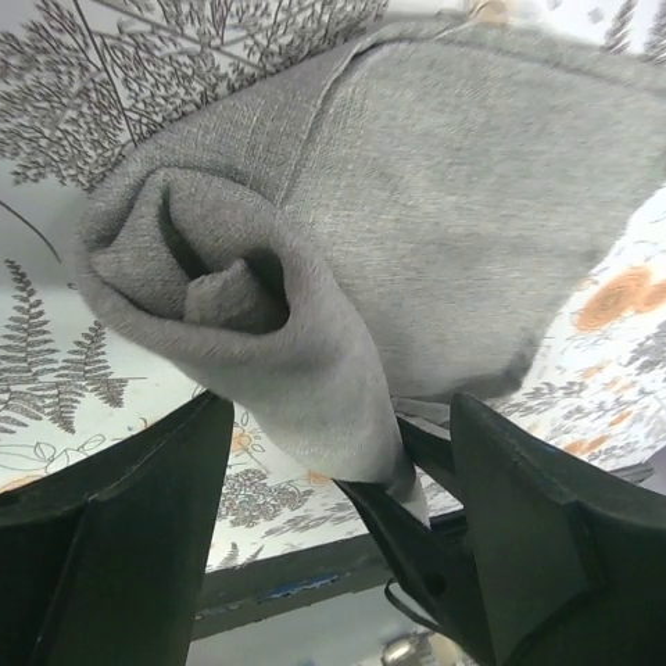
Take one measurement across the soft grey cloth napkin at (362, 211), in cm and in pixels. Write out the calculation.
Real size ≈ 12.4 cm
Edge pixels: (227, 398), (498, 27)
Apparent size = √((498 - 227)² + (398 - 27)²) = 459 px
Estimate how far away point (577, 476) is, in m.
0.087
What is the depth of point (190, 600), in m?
0.114
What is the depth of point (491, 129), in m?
0.170
